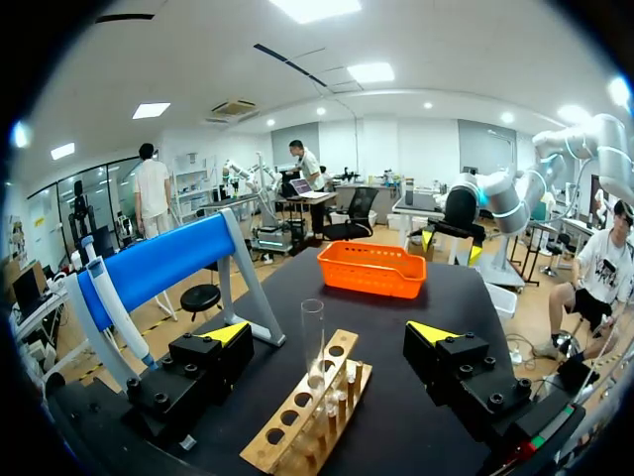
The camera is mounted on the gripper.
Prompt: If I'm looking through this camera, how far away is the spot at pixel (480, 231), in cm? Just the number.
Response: 35.0

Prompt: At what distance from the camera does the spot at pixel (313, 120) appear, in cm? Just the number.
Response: 484.6

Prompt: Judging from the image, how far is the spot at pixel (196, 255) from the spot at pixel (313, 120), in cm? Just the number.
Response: 570.4

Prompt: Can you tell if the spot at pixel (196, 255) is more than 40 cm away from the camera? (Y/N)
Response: N

